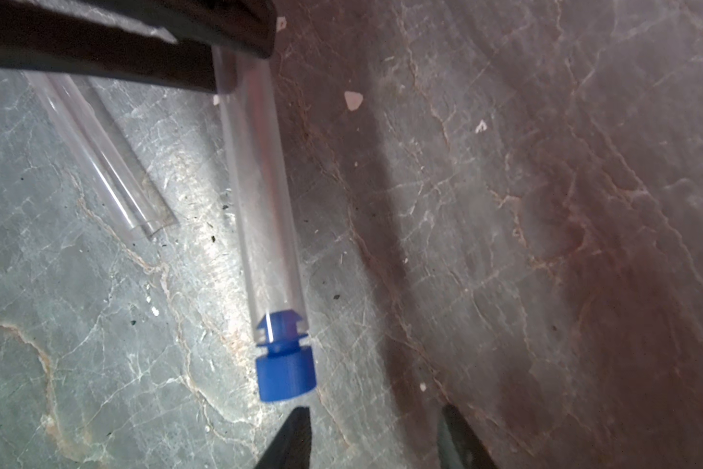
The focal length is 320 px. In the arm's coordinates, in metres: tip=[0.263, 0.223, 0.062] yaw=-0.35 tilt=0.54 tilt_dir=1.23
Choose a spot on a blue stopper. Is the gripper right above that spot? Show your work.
Blue stopper: at (286, 378)
Where the gripper would land: (372, 377)
Offset right in the image ≈ -0.022 m
Offset up in the image ≈ 0.019 m
Image right, in the arm's axes = (cos(yaw), sin(yaw)) = (cos(-0.35), sin(-0.35)) = (0.939, -0.343)
Image up, in the arm's axes = (-sin(yaw), cos(yaw)) = (0.343, 0.939)
Move = offset right · image right + offset up · image up = -0.022 · (0.939, -0.343) + 0.019 · (0.343, 0.939) = (-0.014, 0.025) m
Target = tip + move = (0.263, 0.223) + (-0.014, 0.025) = (0.249, 0.248) m
Length of the move = √((-0.014)² + 0.025²) = 0.029 m
Lined up (within 0.02 m)? 0.029 ≥ 0.02, so no
